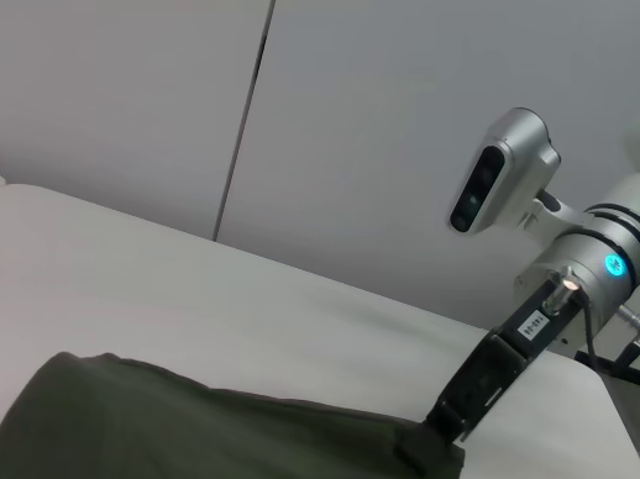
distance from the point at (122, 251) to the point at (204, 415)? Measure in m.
Straight line: 0.266m.
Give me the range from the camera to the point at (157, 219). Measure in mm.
The depth is 795mm.
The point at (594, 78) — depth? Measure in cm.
Maybe 69.7cm.
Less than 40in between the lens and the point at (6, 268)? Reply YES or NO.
YES
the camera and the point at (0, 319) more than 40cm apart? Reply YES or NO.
YES
